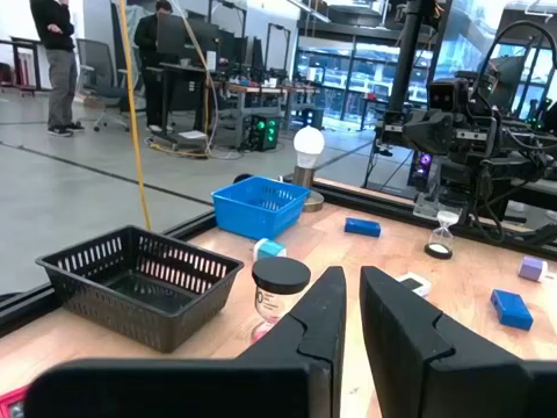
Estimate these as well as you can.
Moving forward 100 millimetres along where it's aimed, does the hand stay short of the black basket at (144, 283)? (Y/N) Y
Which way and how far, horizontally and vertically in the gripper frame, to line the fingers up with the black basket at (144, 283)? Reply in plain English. The alignment correction needed for the black basket at (144, 283) in gripper coordinates is 197 millimetres to the left and 158 millimetres down.
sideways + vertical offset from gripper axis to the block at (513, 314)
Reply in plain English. 225 millimetres to the right and 207 millimetres down, then it's aligned.
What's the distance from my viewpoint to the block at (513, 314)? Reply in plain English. Around 442 millimetres.
